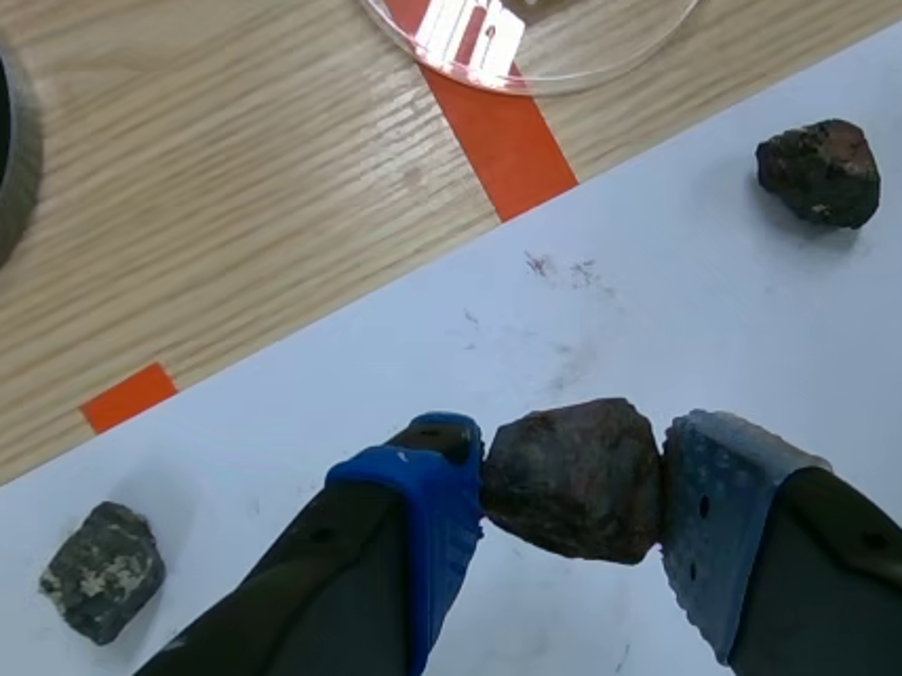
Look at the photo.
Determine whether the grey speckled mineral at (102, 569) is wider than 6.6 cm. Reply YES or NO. NO
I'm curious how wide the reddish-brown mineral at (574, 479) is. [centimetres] 3
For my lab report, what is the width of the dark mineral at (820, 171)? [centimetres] 2
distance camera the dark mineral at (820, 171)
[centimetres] 17
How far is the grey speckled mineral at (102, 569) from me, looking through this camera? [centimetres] 16
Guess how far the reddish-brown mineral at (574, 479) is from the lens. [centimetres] 13
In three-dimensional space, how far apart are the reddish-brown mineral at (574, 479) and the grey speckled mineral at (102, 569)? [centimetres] 10
